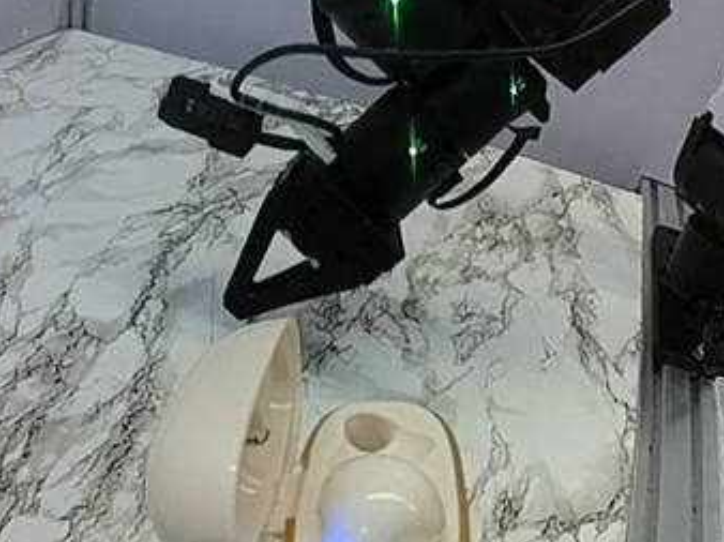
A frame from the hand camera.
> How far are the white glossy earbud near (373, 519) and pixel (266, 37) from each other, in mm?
791 mm
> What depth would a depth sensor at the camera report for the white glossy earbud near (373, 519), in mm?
81 mm
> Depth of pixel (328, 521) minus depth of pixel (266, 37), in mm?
-723 mm
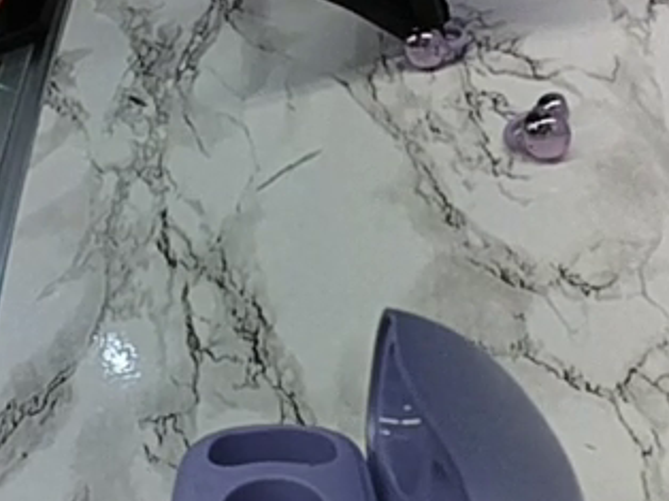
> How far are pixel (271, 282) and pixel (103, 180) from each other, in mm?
101 mm
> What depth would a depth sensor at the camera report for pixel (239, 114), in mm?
306 mm
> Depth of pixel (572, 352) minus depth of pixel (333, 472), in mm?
111 mm
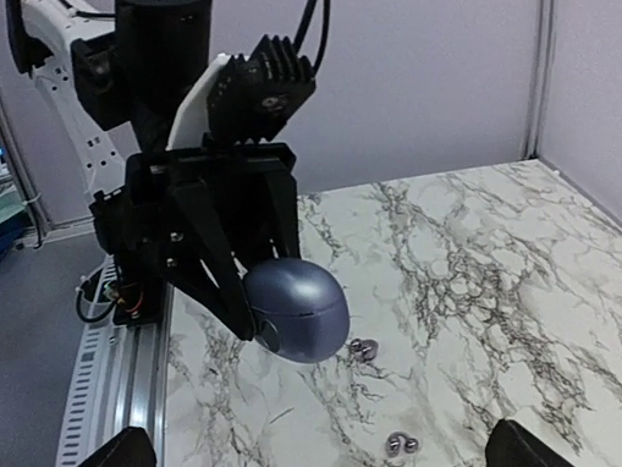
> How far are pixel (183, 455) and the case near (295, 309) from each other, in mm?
282 mm
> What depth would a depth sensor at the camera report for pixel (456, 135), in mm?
794 mm
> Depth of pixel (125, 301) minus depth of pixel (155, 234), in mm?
299 mm
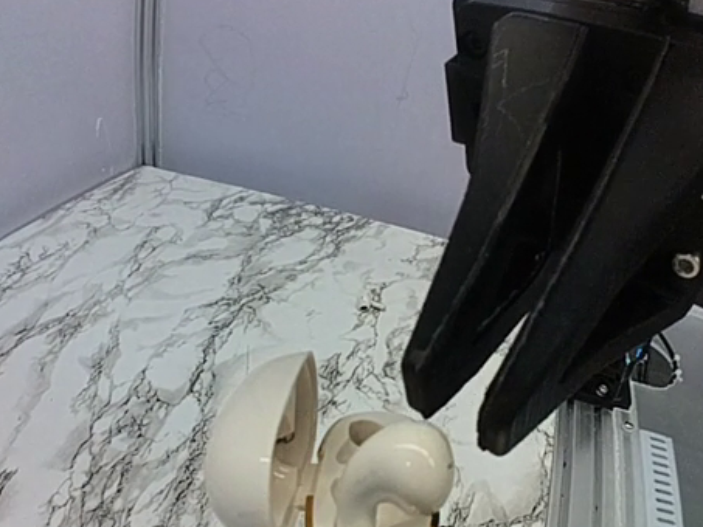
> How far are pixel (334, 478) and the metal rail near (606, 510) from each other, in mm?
375 mm
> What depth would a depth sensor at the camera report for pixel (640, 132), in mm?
76 mm
